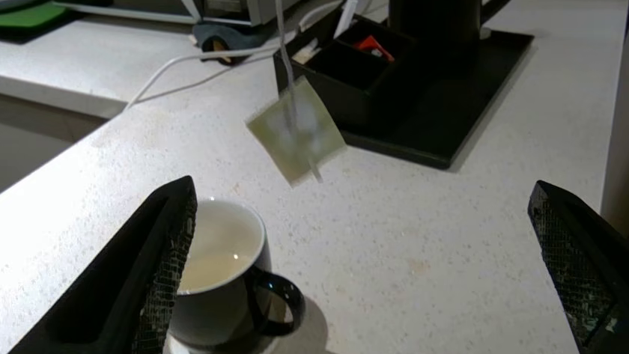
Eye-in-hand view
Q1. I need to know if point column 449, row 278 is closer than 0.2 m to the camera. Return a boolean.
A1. false

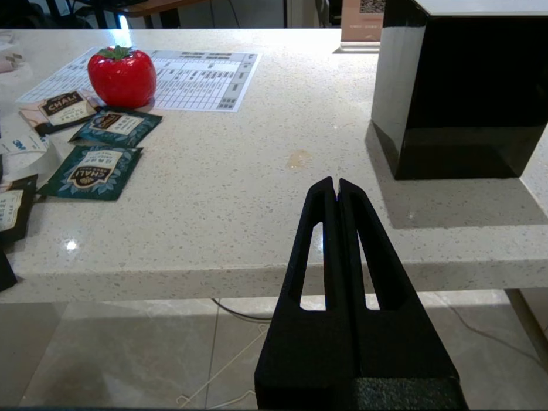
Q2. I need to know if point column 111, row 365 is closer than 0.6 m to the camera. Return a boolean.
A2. false

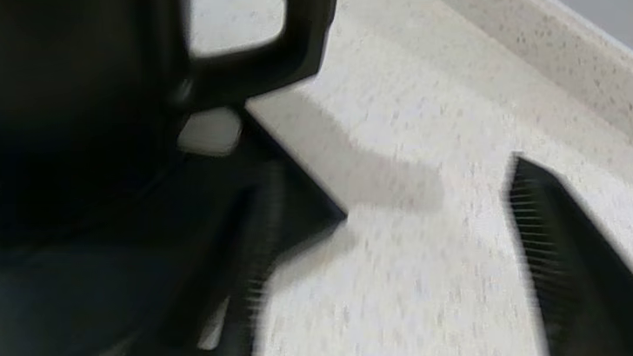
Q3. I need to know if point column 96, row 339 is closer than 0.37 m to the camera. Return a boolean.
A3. true

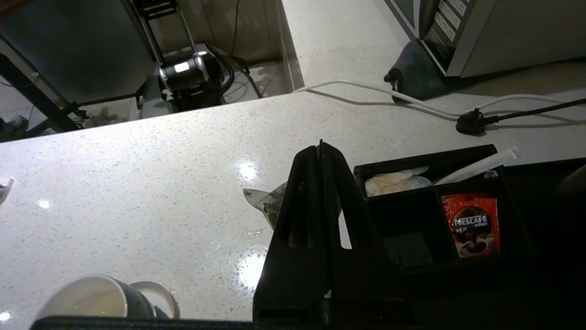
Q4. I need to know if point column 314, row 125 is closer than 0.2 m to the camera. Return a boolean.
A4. false

